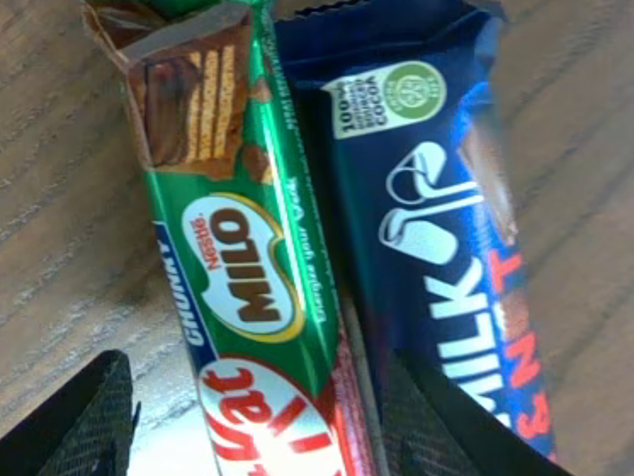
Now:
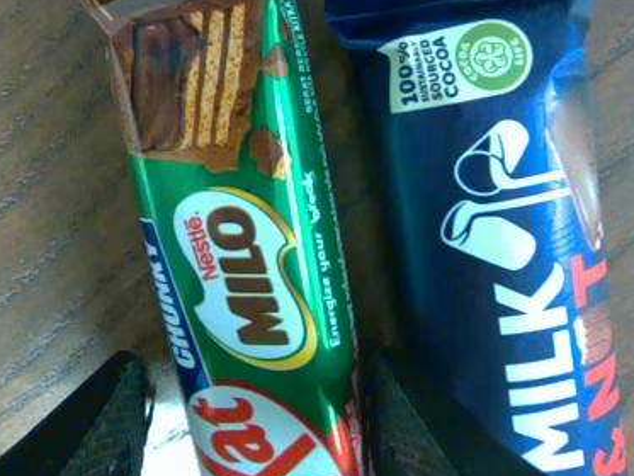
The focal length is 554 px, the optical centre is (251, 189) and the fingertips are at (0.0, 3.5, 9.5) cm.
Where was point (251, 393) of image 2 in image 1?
[251, 363]
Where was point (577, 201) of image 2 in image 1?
[489, 205]
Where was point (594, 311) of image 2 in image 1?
[510, 296]
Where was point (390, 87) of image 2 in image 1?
[332, 118]
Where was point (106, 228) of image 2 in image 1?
[118, 231]
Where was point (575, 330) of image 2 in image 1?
[494, 312]
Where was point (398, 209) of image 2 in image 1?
[347, 217]
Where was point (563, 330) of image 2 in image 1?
[484, 313]
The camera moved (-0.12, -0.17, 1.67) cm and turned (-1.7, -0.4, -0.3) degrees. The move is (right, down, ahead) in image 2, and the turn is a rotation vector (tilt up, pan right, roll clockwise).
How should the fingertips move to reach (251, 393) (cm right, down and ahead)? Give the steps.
In image 1: (251, 363)
Lens distortion: small
Without the rotation = (251, 363) rotated by (1.7, 0.4, 0.3) degrees = (254, 345)
Disparity in y = 345 − 393 = -48 px
Pixels from centre = 345 − 189 = 156 px
Depth = (focal length × move down − pixels from centre × move ahead) ÷ disparity = (554 × (-0.17) − 156 × 1.67) ÷ (-48) = (-94.18 − 260.52) ÷ (-48) = -354.7 ÷ (-48) = 7.4 cm
Right of the camera = (x − centre x) × depth ÷ focal length = (251 − 251) × 7.4 ÷ 554 = 0.0 cm
Down from the camera = (y − centre y) × depth ÷ focal length = (393 − 189) × 7.4 ÷ 554 = 2.7 cm
From the fingertips = (right, down, depth) − fingertips = (0.0, 2.7, 7.4) − (0.0, 3.5, 9.5) = (0.0, -0.8, -2.1) cm
Between the fingers? maybe
